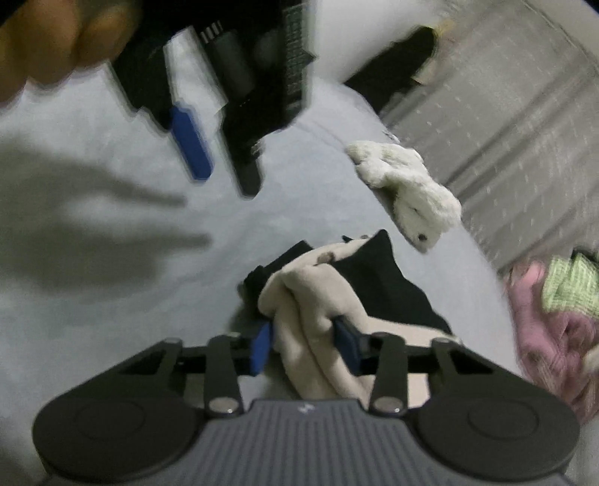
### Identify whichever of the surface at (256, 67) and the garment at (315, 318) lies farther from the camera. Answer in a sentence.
Given the surface at (256, 67) and the garment at (315, 318), the farther one from the lens is the garment at (315, 318).

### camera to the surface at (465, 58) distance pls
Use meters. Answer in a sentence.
Looking through the camera, the surface at (465, 58) is about 1.644 meters away.

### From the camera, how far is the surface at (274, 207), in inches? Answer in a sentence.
In camera coordinates, the surface at (274, 207) has a depth of 9.8 inches.

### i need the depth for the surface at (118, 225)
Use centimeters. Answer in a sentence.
The estimated depth of the surface at (118, 225) from the camera is 13.5 centimeters.

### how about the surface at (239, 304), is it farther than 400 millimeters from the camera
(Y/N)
N.

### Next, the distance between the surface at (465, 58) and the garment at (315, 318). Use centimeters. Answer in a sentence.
From the surface at (465, 58) to the garment at (315, 318) it is 270.6 centimeters.

